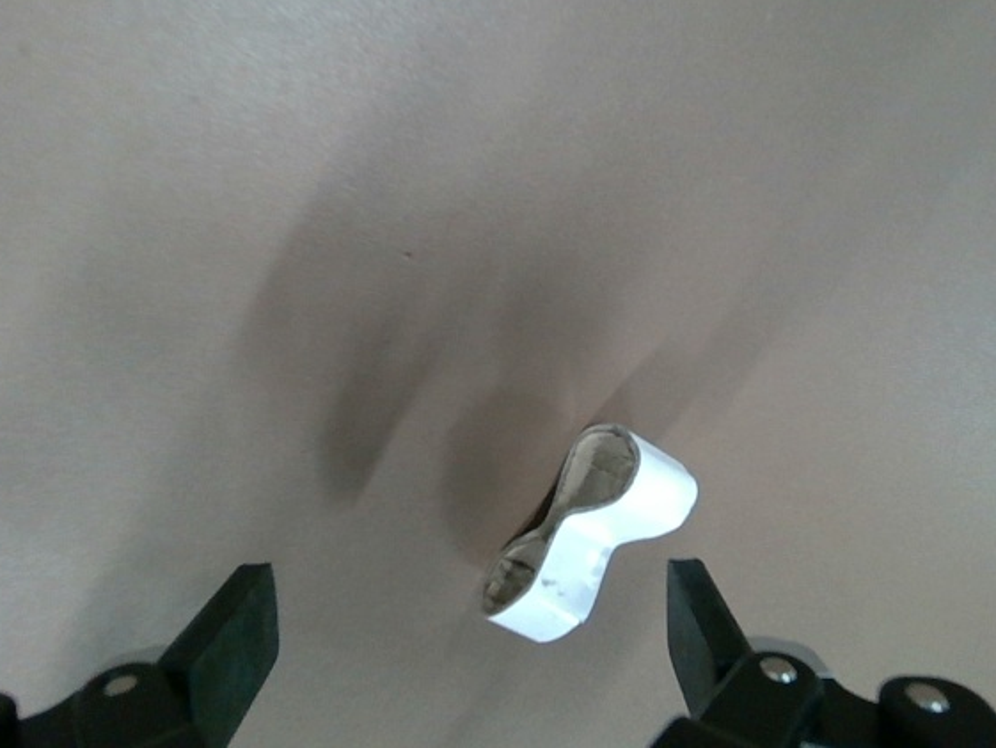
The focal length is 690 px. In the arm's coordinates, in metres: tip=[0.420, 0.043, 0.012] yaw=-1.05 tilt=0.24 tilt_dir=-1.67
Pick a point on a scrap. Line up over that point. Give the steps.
Scrap: pixel (593, 537)
Where the gripper would land: (462, 535)
Error right in the picture ≈ 0.027 m
Error up in the picture ≈ 0.010 m
Picture right, in the arm's axes = (cos(yaw), sin(yaw)) = (cos(-1.05), sin(-1.05)) = (0.498, -0.867)
Picture up, in the arm's axes = (-sin(yaw), cos(yaw)) = (0.867, 0.498)
Move = error right × picture right + error up × picture up = 0.027 × (0.498, -0.867) + 0.010 × (0.867, 0.498) = (0.022, -0.018) m
Target = tip + move = (0.420, 0.043) + (0.022, -0.018) = (0.442, 0.025) m
Distance to move = √(0.022² + (-0.018)²) = 0.028 m
Already lined up (within 0.02 m)? 0.028 ≥ 0.02, so no
